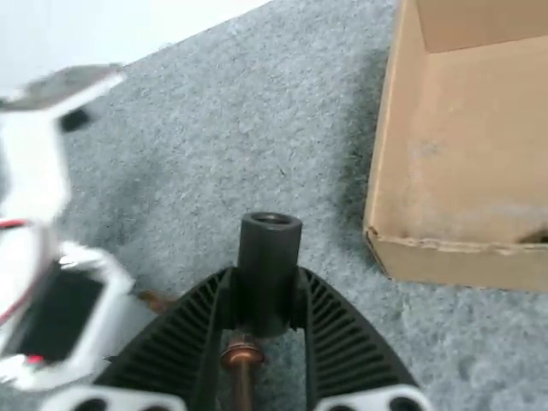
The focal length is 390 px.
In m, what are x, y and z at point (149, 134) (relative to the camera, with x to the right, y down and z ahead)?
(-0.114, -0.060, 0.328)

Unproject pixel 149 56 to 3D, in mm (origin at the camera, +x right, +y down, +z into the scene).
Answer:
(-142, -158, 408)

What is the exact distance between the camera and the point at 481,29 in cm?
22.2

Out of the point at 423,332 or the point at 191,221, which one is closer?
the point at 423,332

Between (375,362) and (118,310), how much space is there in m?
0.114

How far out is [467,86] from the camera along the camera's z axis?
22.2 centimetres

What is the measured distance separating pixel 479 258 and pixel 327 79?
0.181 meters

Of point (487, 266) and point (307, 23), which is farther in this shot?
point (307, 23)

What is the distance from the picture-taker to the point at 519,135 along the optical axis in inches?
7.61

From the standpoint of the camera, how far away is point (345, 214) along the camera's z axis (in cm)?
20.9

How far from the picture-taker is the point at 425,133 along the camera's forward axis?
0.710 ft

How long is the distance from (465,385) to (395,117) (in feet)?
0.378

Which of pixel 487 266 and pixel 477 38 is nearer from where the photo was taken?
pixel 487 266

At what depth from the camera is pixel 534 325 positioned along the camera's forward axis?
150 mm

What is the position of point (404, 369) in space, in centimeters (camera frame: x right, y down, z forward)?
(2.6, 3.5, 8.4)

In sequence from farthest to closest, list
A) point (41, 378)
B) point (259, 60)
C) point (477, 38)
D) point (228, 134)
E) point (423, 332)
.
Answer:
point (259, 60)
point (228, 134)
point (477, 38)
point (423, 332)
point (41, 378)

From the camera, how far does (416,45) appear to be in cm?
22.0

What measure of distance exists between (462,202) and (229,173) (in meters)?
0.146

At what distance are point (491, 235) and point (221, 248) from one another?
14.2 centimetres

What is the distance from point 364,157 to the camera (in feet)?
0.738

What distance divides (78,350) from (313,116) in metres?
0.189

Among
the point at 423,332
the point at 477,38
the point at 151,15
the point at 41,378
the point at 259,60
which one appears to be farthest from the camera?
the point at 151,15

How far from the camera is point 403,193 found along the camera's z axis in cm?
19.4
